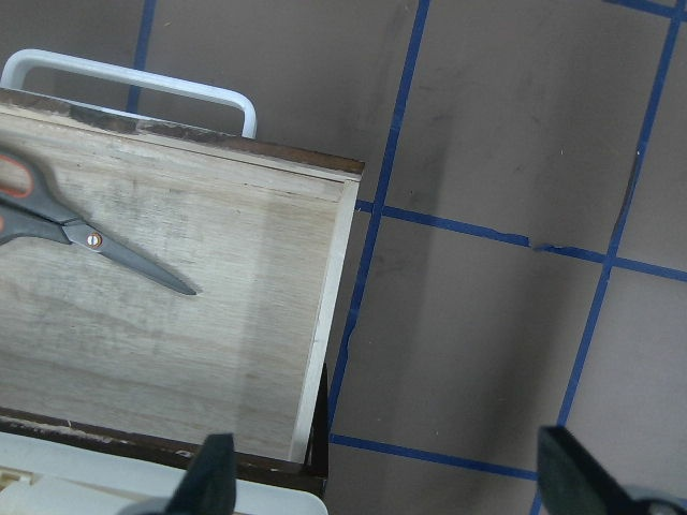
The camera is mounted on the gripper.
alignment offset from the tool axis to the white bar handle - Left by 0.22m / up by 0.17m.
